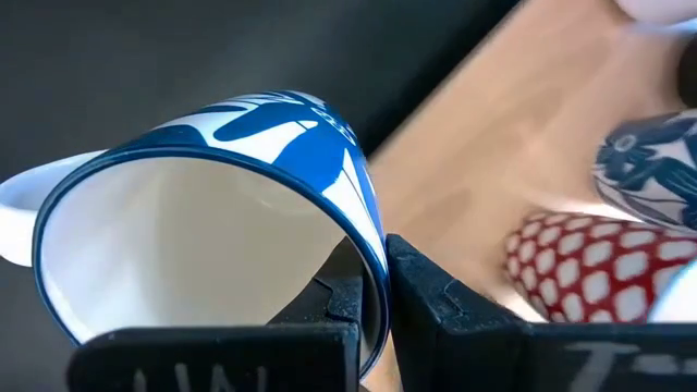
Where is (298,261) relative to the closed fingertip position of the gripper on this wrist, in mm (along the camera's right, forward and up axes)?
(-29, 29, -7)

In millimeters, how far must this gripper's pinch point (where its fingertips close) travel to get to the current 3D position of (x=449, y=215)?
144

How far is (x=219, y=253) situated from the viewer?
0.13m

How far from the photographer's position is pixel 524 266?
0.24 metres

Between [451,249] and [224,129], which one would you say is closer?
[224,129]

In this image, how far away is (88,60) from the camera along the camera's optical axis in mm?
214

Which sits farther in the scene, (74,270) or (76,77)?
(76,77)

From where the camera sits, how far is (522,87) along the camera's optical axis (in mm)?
235

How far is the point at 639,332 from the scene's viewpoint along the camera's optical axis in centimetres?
3.6

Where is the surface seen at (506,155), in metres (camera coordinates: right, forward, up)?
(0.110, 0.242, 0.029)

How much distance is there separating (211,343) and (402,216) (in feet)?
0.67

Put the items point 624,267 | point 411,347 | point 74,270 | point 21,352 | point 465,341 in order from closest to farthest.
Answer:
point 465,341, point 411,347, point 74,270, point 624,267, point 21,352

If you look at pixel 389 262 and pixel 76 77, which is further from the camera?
pixel 76 77

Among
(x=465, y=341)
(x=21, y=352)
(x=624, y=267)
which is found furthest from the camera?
(x=21, y=352)

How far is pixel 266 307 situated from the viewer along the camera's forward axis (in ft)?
0.43

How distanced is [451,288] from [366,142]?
0.20m

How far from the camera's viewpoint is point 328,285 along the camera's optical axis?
0.07 metres

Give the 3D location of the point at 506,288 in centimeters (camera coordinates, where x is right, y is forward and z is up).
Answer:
(12.0, 26.4, -6.8)

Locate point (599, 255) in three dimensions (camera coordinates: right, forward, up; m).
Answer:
(0.135, 0.187, -0.031)

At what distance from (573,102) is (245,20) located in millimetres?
232

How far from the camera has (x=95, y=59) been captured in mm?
215

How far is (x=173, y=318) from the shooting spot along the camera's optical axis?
11.8 centimetres

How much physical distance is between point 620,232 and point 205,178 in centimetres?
21.1

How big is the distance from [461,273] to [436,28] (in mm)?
183

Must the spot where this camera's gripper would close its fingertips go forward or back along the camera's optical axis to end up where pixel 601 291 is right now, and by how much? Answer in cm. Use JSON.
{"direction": "forward", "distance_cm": 6.7}

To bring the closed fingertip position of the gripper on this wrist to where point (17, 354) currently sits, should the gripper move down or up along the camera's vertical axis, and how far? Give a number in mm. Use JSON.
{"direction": "down", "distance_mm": 86}

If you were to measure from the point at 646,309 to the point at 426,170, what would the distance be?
5.06 inches
